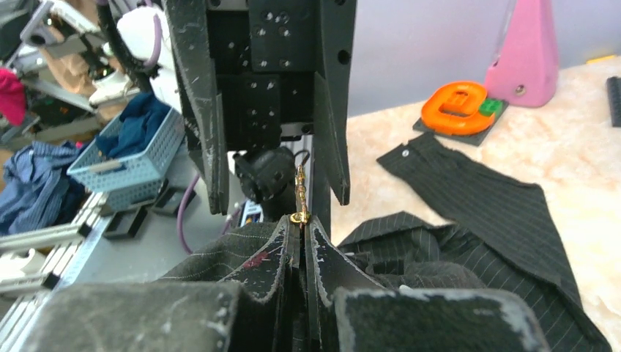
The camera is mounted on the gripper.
If I'm looking through this camera, how far away is pixel x=582, y=83 in cm?

57.7cm

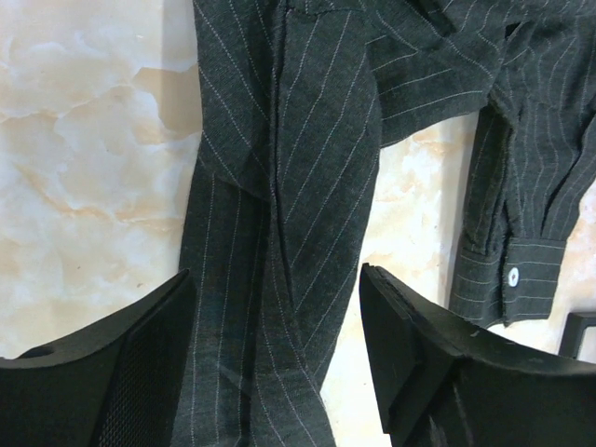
If I'm looking through this camera, how far away is pixel x=491, y=61 in cm?

17.9cm

